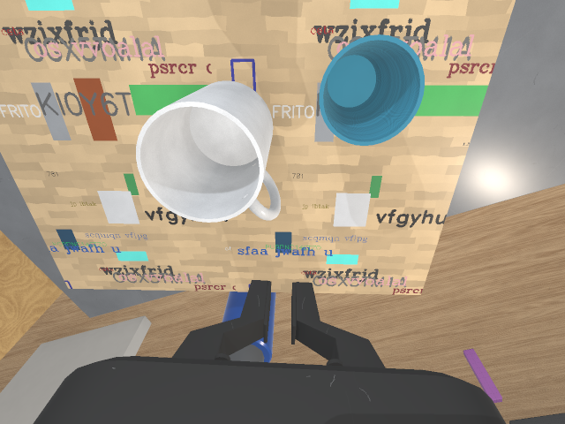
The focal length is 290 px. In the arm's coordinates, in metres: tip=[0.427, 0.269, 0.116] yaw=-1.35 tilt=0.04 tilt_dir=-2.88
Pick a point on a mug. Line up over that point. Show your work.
Mug: at (210, 154)
Spot straight below the gripper: (287, 154)
Gap right in the picture ≈ -0.081 m
Gap up in the picture ≈ -0.001 m
Picture right, in the arm's axes = (cos(yaw), sin(yaw)) = (cos(-1.35), sin(-1.35)) = (0.219, -0.976)
Picture up, in the arm's axes = (-sin(yaw), cos(yaw)) = (0.976, 0.219)
Move = gap right × picture right + gap up × picture up = -0.081 × (0.219, -0.976) + (-0.001) × (0.976, 0.219) = (-0.019, 0.079) m
Goal = tip + move = (0.427, 0.269) + (-0.019, 0.079) = (0.408, 0.348) m
Length of the move = √((-0.019)² + 0.079²) = 0.081 m
Lined up before the move (within 0.02 m)? 0.081 ≥ 0.02, so no
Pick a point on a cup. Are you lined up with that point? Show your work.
Cup: at (372, 90)
Spot straight below the gripper: (287, 154)
Gap right in the picture ≈ 0.078 m
Gap up in the picture ≈ 0.068 m
Picture right, in the arm's axes = (cos(yaw), sin(yaw)) = (cos(-1.35), sin(-1.35)) = (0.219, -0.976)
Picture up, in the arm's axes = (-sin(yaw), cos(yaw)) = (0.976, 0.219)
Move = gap right × picture right + gap up × picture up = 0.078 × (0.219, -0.976) + 0.068 × (0.976, 0.219) = (0.083, -0.061) m
Goal = tip + move = (0.427, 0.269) + (0.083, -0.061) = (0.510, 0.208) m
Length of the move = √(0.083² + (-0.061)²) = 0.103 m
Lined up (within 0.02 m)? 0.103 ≥ 0.02, so no
